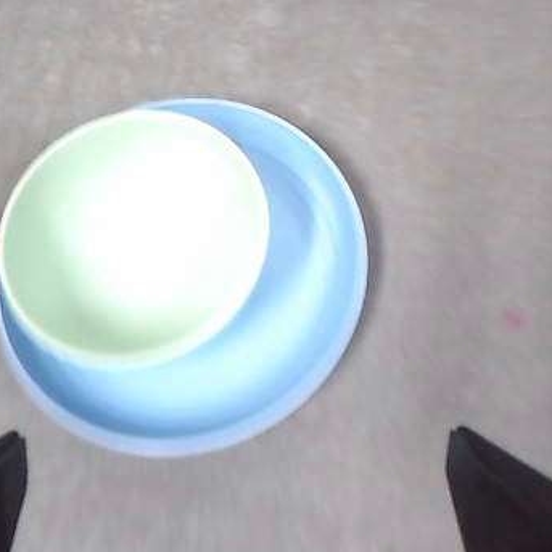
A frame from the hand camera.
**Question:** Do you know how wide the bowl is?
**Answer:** 0.139 m

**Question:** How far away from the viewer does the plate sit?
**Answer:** 0.389 m

